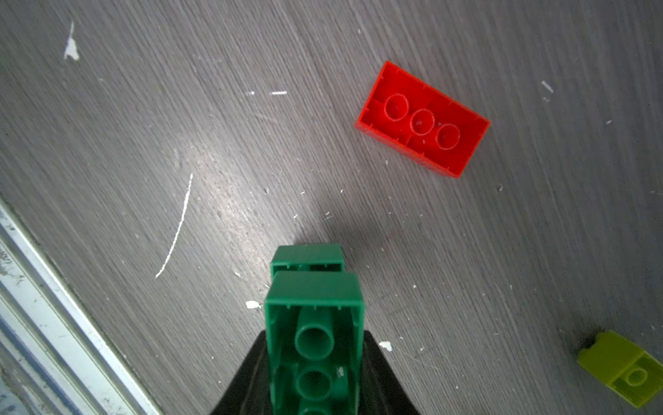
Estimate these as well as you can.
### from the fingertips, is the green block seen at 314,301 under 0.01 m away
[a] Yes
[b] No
[b] No

